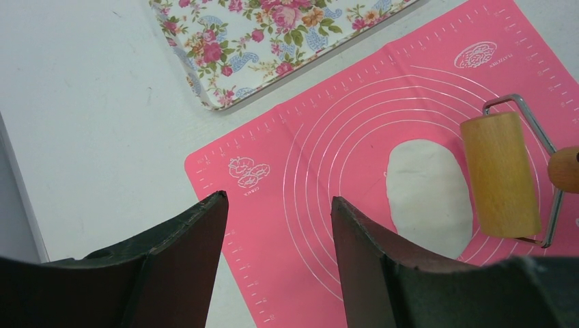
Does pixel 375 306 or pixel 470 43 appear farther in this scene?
pixel 470 43

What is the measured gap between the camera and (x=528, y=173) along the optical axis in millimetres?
216

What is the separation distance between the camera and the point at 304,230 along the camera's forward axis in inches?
12.24

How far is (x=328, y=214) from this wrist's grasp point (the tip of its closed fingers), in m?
0.17

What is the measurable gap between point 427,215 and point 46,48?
50.7cm

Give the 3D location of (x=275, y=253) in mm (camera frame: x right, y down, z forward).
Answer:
(-13, 90, 312)

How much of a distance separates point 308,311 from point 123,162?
0.27 m

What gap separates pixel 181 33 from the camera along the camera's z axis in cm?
35.6

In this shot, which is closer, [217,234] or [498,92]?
[217,234]

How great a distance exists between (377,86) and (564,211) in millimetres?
216

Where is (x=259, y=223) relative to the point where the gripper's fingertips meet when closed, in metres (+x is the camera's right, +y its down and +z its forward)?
(-0.026, 0.043, 0.169)

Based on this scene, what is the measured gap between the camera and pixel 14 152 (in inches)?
14.61

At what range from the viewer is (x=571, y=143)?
0.29 m

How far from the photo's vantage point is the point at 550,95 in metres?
0.29

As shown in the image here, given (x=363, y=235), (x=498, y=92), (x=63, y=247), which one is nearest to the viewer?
(x=363, y=235)

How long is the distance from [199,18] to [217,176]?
0.19 m

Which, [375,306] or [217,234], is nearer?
[375,306]

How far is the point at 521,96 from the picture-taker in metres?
0.30

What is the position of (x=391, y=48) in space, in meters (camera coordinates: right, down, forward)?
(0.113, -0.129, 0.318)

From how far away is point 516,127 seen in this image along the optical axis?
0.706 ft

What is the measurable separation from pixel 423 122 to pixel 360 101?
2.71 inches

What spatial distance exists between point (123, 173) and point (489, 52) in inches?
16.88

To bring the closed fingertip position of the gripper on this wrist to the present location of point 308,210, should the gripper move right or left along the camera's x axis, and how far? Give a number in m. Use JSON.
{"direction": "right", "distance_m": 0.028}

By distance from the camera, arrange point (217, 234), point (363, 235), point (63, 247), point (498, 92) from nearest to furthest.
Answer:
point (363, 235)
point (217, 234)
point (498, 92)
point (63, 247)

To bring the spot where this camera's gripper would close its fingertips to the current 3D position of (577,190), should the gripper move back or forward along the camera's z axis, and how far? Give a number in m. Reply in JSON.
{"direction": "forward", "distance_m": 0.021}

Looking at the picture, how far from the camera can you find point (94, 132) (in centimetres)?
35.9

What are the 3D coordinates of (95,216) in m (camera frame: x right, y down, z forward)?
(-0.226, 0.057, 0.345)
